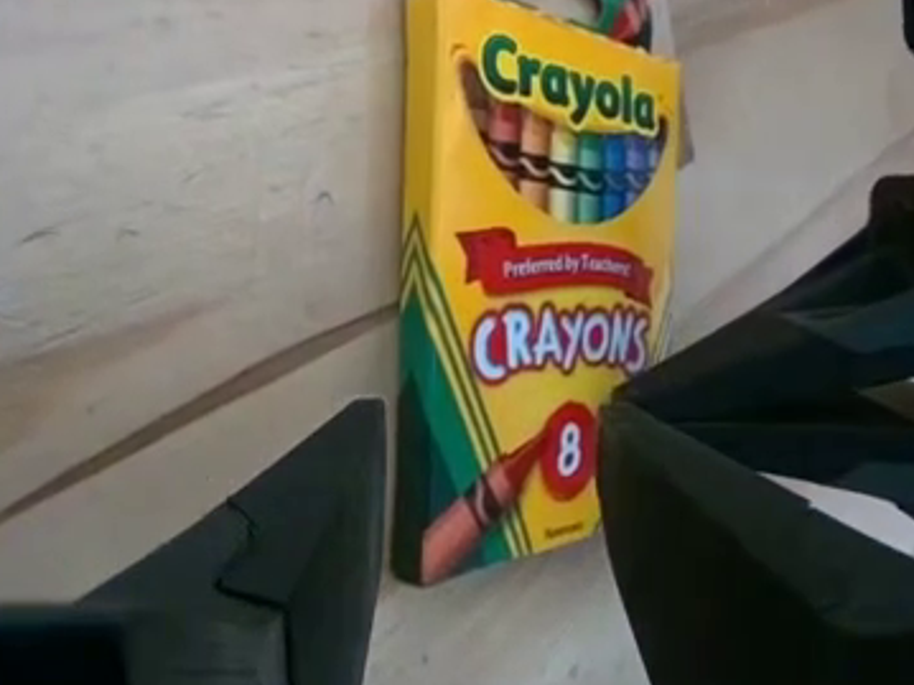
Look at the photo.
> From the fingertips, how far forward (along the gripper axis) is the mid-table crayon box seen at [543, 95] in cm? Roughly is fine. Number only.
5
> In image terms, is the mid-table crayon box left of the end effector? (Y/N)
N.
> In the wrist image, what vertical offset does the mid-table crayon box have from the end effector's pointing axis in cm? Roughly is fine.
up 4
